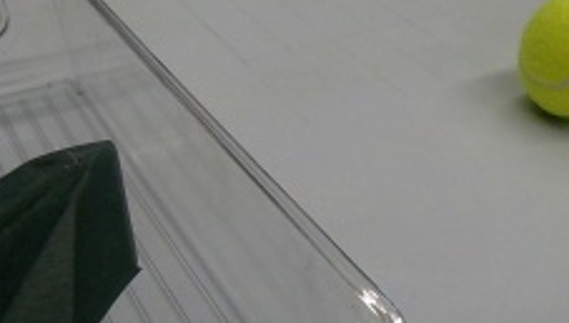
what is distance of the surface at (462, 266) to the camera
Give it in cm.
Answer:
The depth is 19.8 cm.
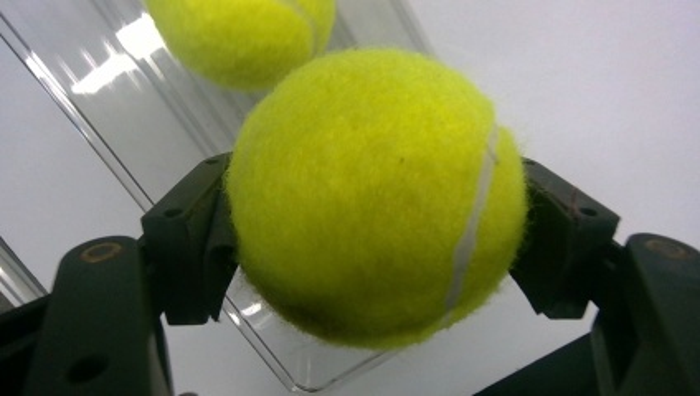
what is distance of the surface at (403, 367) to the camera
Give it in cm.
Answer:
The depth is 21.4 cm.
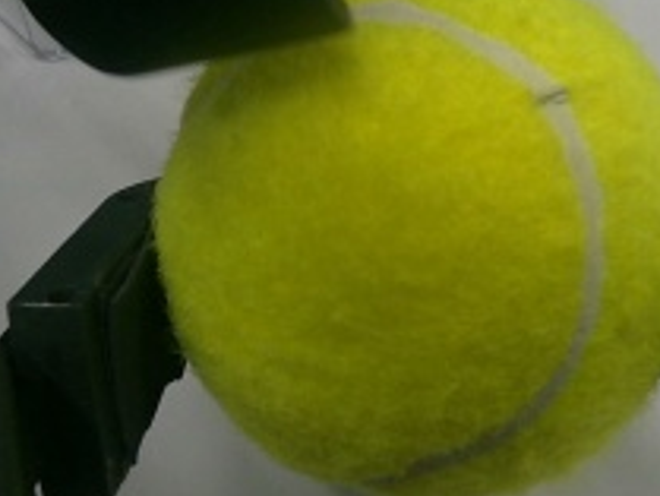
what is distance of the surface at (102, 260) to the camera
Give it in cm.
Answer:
The depth is 7.6 cm.
